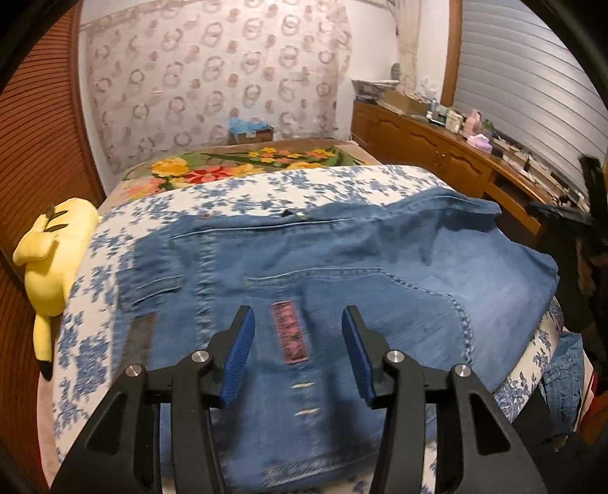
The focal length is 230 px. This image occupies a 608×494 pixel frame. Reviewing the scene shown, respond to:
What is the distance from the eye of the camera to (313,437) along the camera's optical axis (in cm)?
11.3

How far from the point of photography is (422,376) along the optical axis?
0.217 feet

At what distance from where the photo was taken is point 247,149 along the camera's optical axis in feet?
3.970

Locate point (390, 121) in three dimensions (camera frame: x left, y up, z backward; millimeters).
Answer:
(-733, 1058, -1537)

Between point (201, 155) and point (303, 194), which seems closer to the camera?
point (303, 194)

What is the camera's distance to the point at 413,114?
4.483 feet

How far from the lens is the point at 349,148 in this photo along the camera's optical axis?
1351mm

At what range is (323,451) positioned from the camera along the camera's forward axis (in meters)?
0.105

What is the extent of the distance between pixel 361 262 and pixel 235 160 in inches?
43.11

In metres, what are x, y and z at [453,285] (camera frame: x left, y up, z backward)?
(-0.157, -0.030, -0.197)

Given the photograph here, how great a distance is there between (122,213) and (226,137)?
1.772 meters

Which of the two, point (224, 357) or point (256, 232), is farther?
point (256, 232)

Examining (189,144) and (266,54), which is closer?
(266,54)

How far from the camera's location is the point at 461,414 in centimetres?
4.6

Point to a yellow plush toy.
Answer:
(49, 262)

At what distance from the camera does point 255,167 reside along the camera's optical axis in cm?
105.0

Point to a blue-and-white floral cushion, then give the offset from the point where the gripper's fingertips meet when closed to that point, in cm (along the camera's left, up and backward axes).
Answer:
[265,189], offset (4.5, 13.1, -20.3)

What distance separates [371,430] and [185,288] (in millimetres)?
168

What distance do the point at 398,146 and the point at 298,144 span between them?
833 millimetres
